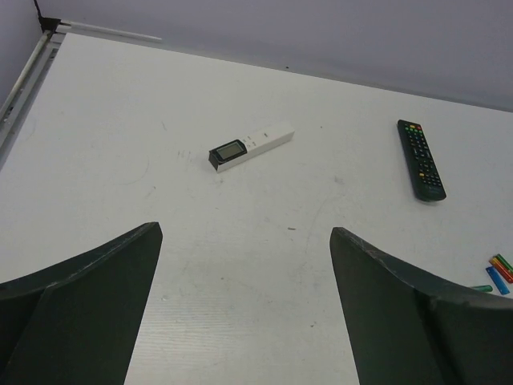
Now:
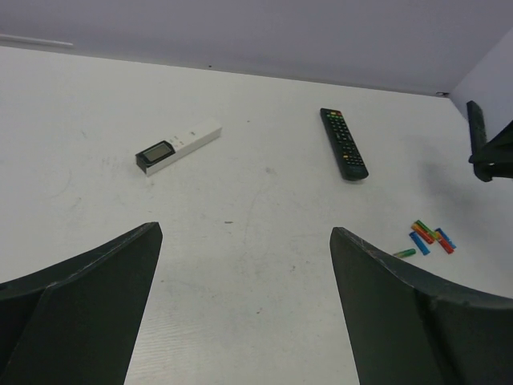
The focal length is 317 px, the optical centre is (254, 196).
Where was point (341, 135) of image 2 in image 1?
[419, 151]
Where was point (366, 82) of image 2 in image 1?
[452, 94]
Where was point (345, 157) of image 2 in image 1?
[421, 175]
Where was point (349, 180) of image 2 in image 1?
[423, 200]
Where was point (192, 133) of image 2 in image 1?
[265, 135]
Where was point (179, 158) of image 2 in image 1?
[250, 158]
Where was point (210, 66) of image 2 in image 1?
[287, 68]
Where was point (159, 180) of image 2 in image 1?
[229, 178]
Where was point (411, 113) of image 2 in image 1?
[502, 133]
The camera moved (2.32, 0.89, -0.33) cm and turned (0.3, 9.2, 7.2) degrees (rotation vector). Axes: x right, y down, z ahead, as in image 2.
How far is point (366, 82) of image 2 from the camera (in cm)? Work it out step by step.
Match in image 1: (452, 94)
Lens distortion: small
Without the rotation = (452, 94) rotated by (-0.3, -9.2, -7.2) degrees = (374, 85)
Parallax in x = 374 − 366 = 8 px, too small to triangulate
Depth by eye ≈ 82.0 cm
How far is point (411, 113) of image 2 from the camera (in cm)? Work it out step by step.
Match in image 1: (502, 133)
Lens distortion: small
Without the rotation = (502, 133) rotated by (-0.3, -9.2, -7.2) degrees = (420, 116)
Parallax in x = 420 − 411 = 9 px, too small to triangulate
Depth by eye ≈ 77.5 cm
